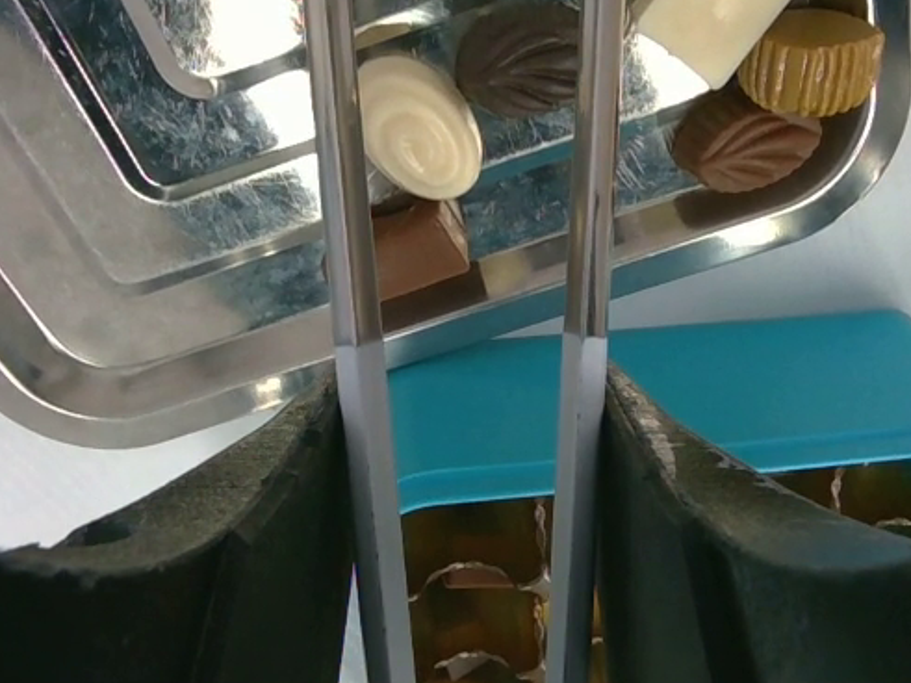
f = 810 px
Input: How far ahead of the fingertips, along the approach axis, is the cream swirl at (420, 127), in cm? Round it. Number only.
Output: 7
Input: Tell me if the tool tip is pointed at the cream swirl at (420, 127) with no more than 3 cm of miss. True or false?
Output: True
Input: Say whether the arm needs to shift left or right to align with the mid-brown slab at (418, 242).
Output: left
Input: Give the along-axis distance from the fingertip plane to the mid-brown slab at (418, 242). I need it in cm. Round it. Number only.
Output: 5
